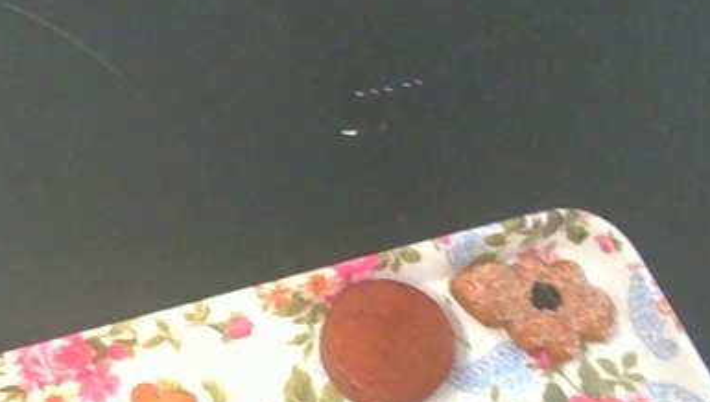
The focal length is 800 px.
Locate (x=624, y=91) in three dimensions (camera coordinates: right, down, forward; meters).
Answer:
(0.113, -0.047, 0.372)

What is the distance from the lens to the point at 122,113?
323mm

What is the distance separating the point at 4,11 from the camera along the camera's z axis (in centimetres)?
33.8

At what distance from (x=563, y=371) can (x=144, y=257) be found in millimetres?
155

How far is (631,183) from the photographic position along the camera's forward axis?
0.348m

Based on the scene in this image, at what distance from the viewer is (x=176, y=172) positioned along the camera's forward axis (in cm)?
31.4

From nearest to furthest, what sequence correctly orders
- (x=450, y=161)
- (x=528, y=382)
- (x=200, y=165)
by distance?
1. (x=528, y=382)
2. (x=200, y=165)
3. (x=450, y=161)

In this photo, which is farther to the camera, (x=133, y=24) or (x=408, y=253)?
(x=133, y=24)

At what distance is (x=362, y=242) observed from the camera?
31.4 centimetres

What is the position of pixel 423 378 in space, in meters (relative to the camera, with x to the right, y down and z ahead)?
(0.021, 0.058, 0.271)

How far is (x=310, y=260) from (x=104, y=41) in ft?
0.445

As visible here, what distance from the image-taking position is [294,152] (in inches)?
12.91

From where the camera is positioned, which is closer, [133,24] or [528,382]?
[528,382]

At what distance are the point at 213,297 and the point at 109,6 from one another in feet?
0.512

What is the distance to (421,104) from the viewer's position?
350 mm

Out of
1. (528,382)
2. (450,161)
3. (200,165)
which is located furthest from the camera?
(450,161)

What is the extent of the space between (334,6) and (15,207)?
17.0 cm

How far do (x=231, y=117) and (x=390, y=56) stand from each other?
0.255ft

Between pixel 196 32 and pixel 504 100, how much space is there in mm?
136

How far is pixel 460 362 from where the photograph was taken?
0.964ft

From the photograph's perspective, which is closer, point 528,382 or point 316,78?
point 528,382

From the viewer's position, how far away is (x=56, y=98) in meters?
0.321

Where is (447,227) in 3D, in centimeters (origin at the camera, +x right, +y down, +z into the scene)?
(3.4, 1.0, 32.4)
